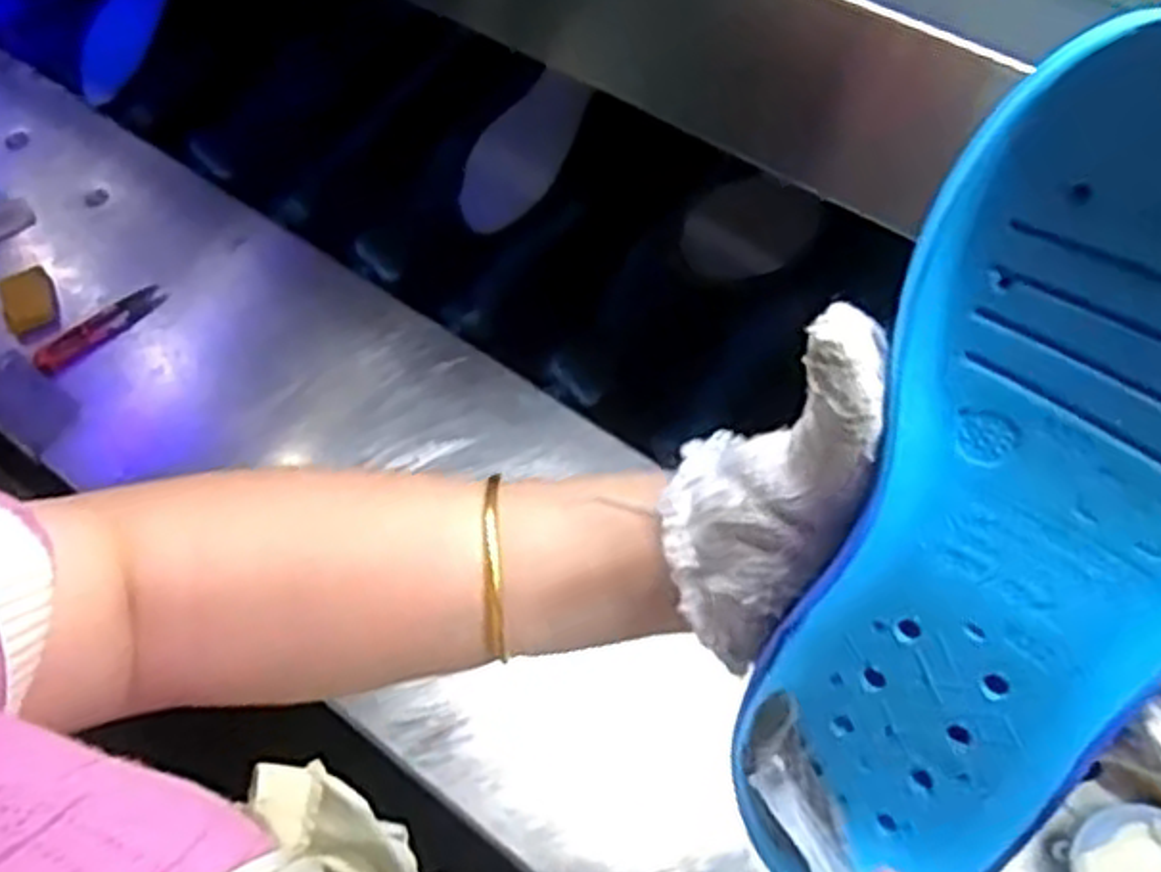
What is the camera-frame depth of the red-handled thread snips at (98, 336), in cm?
81.0
